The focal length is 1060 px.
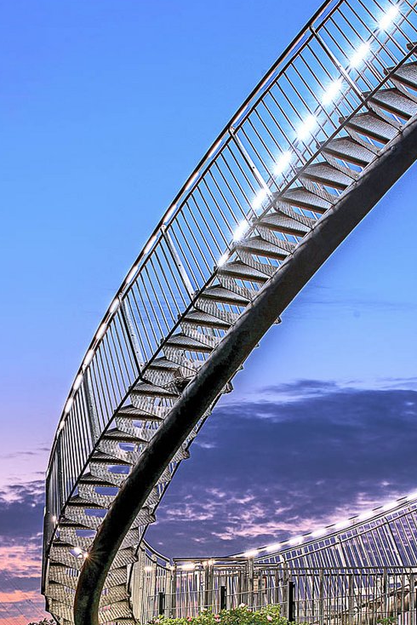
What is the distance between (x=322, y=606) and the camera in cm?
2235

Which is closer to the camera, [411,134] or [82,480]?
[411,134]

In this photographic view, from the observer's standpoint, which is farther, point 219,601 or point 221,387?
point 219,601

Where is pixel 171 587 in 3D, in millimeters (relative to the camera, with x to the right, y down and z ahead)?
(-865, 6440, 24656)

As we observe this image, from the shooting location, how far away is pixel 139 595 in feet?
80.1

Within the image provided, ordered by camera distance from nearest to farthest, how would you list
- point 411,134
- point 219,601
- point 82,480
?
point 411,134
point 82,480
point 219,601

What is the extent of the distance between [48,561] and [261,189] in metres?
9.89

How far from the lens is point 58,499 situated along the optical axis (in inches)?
803

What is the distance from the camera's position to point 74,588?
73.8 feet

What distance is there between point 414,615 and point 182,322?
336 inches

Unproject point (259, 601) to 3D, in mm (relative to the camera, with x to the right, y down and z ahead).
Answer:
(1130, 6441, 23511)

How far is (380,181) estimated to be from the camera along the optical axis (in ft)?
54.6

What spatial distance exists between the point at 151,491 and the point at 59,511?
187cm

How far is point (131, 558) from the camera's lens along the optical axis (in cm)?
2219

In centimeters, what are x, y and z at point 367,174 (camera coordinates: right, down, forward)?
(246, -214, 1660)

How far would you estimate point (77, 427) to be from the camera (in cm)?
1954

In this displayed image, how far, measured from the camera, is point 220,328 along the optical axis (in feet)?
57.7

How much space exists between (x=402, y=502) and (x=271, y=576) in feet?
13.0

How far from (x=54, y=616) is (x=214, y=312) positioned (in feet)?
33.8

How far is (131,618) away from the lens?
2398 centimetres

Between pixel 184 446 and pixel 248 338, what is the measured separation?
3.80 meters

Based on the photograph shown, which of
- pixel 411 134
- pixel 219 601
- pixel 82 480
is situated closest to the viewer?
pixel 411 134
